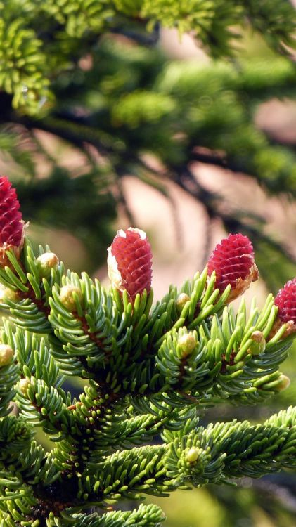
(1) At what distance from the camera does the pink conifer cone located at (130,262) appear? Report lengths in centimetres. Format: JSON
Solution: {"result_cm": 30.9}
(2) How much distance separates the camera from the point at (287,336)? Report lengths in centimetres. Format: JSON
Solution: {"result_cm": 30.5}
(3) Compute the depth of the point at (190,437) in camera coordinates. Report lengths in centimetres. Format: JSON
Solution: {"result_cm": 33.8}
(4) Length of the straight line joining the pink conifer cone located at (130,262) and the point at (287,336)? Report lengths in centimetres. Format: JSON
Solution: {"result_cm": 5.1}
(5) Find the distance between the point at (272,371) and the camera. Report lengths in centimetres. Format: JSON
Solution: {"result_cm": 31.2}
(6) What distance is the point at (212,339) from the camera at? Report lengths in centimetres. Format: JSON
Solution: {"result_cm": 30.8}
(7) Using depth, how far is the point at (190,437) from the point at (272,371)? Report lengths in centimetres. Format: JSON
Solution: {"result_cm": 4.3}
